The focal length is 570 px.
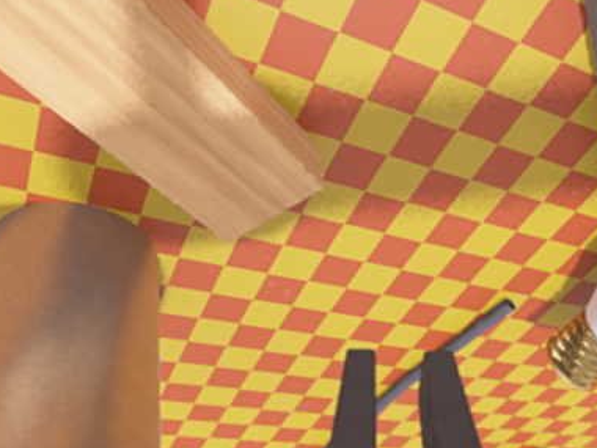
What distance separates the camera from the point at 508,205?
0.653 feet

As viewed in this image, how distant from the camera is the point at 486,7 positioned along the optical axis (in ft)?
0.47

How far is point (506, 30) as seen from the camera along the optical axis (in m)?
0.15

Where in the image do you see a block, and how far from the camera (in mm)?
(115, 52), 127 mm

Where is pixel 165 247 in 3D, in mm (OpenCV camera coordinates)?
(-45, 8, 201)

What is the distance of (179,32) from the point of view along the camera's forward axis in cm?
12.8

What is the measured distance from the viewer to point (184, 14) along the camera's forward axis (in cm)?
13.4

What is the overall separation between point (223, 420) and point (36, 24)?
8.70 inches

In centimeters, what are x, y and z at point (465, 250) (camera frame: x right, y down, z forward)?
(6.5, 1.0, 21.5)

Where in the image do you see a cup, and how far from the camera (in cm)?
[25, 407], 13.0 cm

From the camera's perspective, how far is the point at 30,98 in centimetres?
15.6

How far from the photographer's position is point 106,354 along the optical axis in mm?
150

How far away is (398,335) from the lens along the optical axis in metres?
0.25
